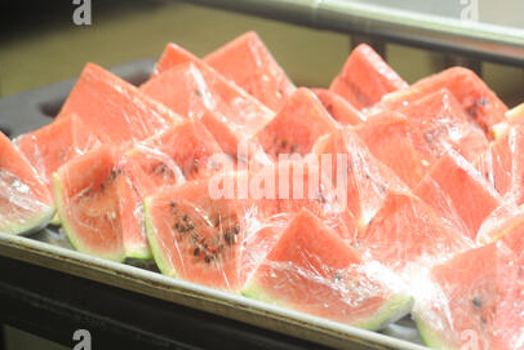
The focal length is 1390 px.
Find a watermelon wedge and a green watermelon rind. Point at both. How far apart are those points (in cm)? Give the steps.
Watermelon wedge: pixel (327, 278), depth ≈ 121.2 cm
Green watermelon rind: pixel (367, 323), depth ≈ 117.8 cm
Difference across the image ≈ 4.9 cm
Depth difference = 121.2 − 117.8 = 3.4 cm
Distance = √(difference across the image² + depth difference²) = √(4.9² + 3.4²) = 6.0 cm
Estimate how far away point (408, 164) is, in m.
1.38
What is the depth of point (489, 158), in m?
1.33
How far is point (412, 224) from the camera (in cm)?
123.3
